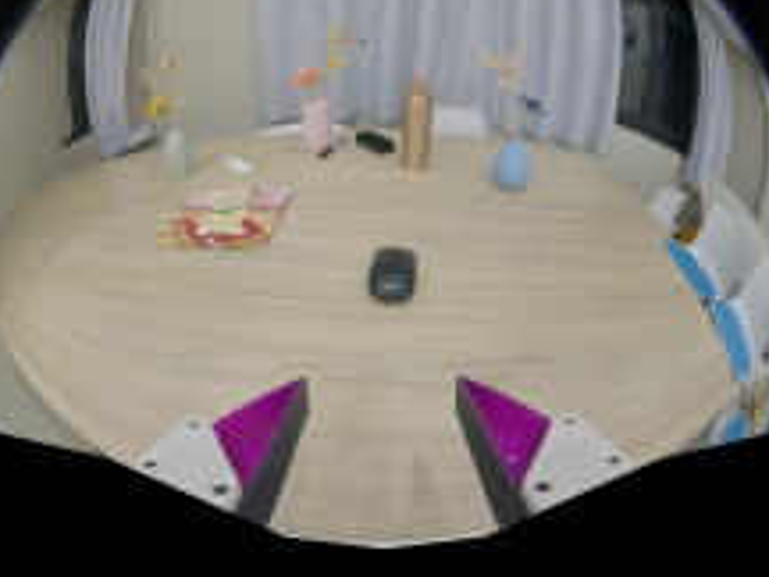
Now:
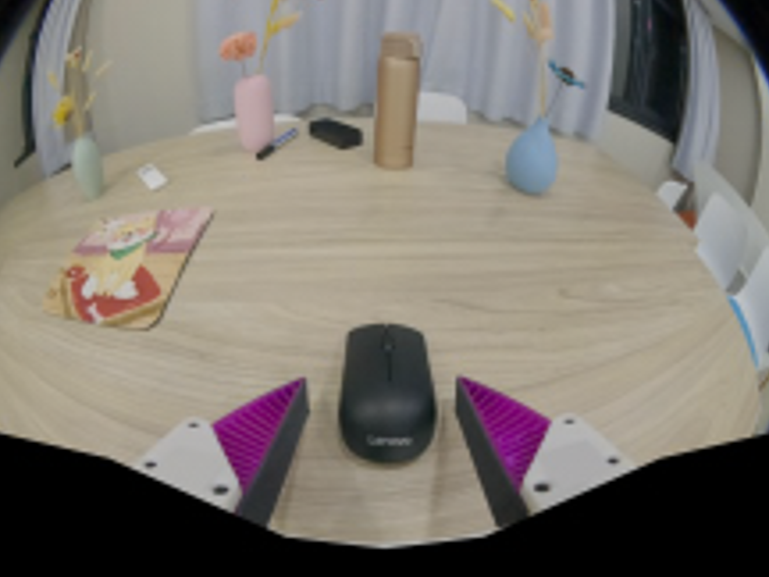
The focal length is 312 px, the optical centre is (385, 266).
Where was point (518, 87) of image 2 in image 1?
hidden
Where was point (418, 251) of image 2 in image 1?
[421, 218]
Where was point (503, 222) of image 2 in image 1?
[482, 206]
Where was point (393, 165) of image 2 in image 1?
[414, 167]
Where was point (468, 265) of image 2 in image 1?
[450, 227]
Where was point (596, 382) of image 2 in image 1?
[520, 294]
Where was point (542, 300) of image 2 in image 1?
[494, 249]
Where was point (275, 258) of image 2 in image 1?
[337, 217]
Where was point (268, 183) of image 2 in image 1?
[329, 175]
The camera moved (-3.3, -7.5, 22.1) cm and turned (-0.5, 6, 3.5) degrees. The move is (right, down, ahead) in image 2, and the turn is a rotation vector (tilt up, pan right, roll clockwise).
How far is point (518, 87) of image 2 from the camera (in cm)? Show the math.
Same point in image 1: hidden, so can't triangulate
Depth by eye ≈ 100.8 cm
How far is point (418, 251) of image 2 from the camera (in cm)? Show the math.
Same point in image 1: (421, 218)
Lens distortion: small
With the camera's turn undone = (421, 218) rotated by (0.5, -6, -3.5) degrees = (385, 214)
Disparity in y = 214 - 251 = -37 px
Pixels from centre = 214 - 266 = -52 px
Depth = (focal length * move down - pixels from centre * move ahead) / disparity = (312 * (-7.5) - (-52) * 22.1) / (-37) = (-2340 - (-1149.2)) / (-37) = -1190.8 / (-37) = 32.2 cm
